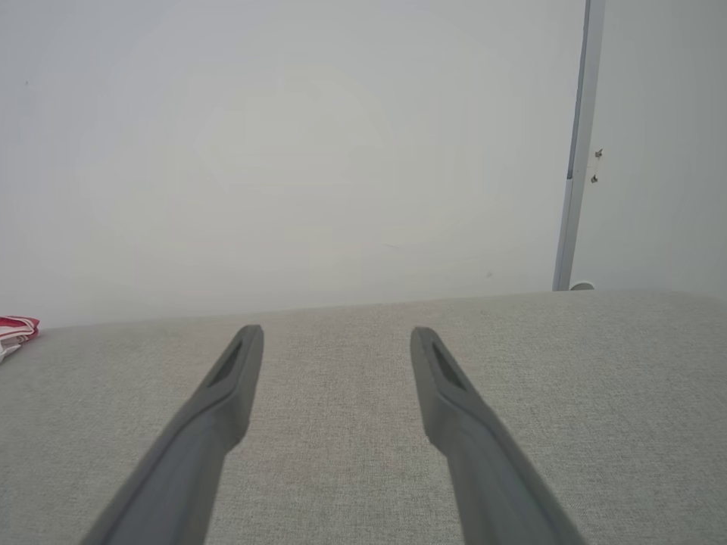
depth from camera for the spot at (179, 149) 56 centimetres
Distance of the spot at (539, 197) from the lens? 58 centimetres
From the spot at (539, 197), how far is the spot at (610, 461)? 43 centimetres
